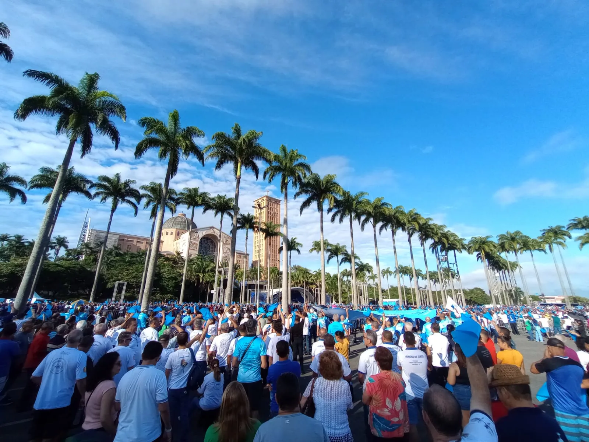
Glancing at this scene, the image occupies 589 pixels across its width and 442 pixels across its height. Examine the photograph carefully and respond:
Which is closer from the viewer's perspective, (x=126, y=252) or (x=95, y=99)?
(x=95, y=99)

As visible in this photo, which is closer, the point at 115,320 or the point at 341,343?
the point at 341,343

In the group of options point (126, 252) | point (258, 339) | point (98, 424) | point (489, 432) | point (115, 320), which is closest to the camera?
point (489, 432)

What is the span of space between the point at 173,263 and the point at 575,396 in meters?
57.3

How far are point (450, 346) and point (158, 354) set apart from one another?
5.81 metres

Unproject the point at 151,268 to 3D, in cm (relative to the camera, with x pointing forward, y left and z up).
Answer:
(1855, 989, -327)

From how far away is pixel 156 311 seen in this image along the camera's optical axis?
14.9 m

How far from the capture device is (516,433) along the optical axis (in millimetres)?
2105

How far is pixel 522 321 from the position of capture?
24297 millimetres

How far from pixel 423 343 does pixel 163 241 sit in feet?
263

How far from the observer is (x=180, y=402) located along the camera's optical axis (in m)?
4.63

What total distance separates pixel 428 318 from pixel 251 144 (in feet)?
63.1

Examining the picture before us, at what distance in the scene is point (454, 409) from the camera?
194 centimetres

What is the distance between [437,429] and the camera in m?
2.01

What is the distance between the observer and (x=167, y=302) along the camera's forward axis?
35.4 metres

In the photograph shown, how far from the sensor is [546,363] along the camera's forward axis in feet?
13.2

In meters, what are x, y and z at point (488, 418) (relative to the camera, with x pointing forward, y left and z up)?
(1.92, -1.39, -1.41)

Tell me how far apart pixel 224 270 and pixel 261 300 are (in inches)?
756

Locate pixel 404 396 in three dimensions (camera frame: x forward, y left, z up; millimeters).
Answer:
(3391, -1385, -2223)

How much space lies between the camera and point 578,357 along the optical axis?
4734 mm

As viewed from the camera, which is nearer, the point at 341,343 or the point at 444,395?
the point at 444,395

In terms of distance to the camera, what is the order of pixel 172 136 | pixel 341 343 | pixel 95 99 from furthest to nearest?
pixel 172 136
pixel 95 99
pixel 341 343

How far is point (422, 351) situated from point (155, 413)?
4139 mm
